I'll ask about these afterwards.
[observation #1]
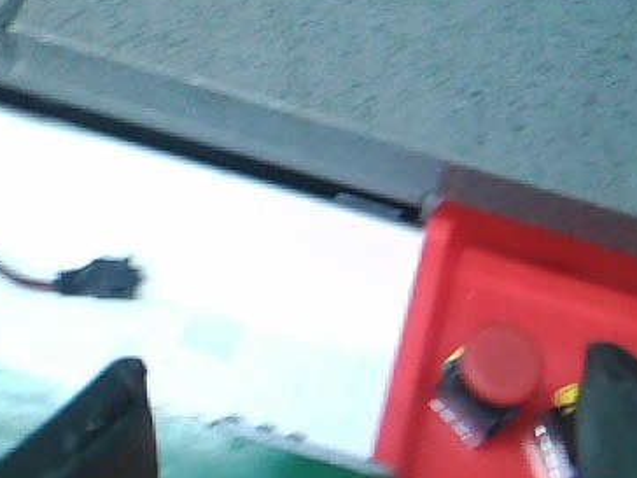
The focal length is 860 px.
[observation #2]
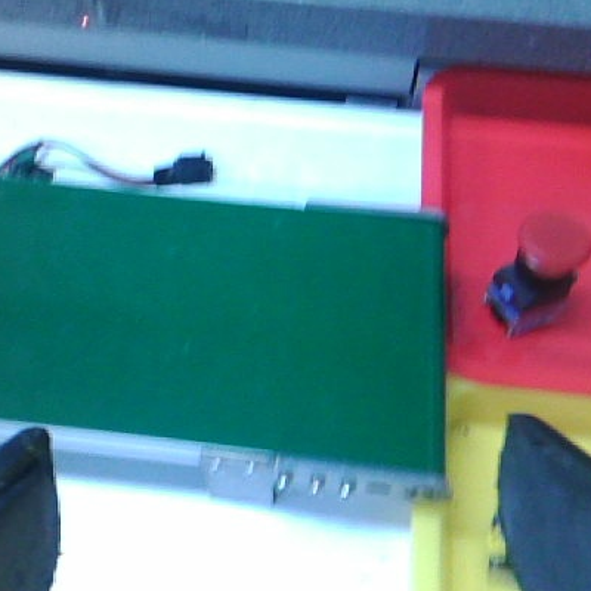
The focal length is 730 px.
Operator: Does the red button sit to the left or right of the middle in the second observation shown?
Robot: Right.
